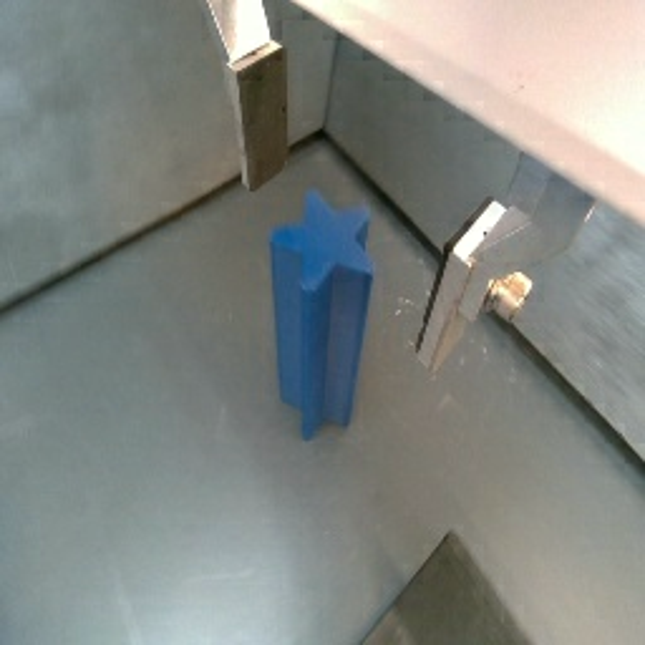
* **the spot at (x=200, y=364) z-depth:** 24.7 centimeters
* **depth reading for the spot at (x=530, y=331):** 24.8 centimeters
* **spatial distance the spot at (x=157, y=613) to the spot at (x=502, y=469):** 18.8 centimeters
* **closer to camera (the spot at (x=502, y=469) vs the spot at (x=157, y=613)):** the spot at (x=157, y=613)
